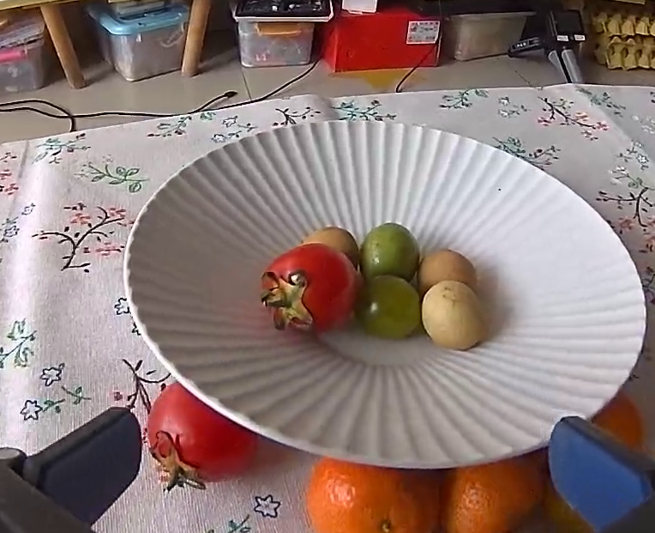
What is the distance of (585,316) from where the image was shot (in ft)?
0.807

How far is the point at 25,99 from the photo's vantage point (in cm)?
110.3

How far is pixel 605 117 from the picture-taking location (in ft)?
1.428

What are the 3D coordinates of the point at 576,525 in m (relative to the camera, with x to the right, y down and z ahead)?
(0.086, 0.090, 0.197)

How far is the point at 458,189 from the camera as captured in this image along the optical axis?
317 mm

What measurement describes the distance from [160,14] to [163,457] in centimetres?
110.5

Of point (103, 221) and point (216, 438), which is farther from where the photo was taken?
point (103, 221)

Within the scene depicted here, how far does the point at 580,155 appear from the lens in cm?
39.9

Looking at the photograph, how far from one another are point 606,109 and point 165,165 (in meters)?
0.323

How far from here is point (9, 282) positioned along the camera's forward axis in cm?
28.3

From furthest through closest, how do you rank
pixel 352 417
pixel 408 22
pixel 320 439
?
1. pixel 408 22
2. pixel 352 417
3. pixel 320 439

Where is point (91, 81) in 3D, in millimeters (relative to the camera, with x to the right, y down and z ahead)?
(-467, -365, 1165)

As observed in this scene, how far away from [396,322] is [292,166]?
0.105 metres

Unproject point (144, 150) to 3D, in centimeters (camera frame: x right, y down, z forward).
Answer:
(-11.2, -7.1, 37.5)

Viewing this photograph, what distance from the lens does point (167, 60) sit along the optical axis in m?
1.179

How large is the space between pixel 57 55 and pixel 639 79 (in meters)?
1.299

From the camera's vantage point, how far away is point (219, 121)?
402 mm

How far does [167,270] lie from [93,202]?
111 mm

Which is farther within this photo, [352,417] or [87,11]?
[87,11]

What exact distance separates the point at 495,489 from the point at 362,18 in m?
1.125

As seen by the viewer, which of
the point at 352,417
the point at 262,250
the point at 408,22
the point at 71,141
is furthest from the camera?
the point at 408,22

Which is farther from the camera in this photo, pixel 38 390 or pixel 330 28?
pixel 330 28

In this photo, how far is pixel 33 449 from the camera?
0.721 ft
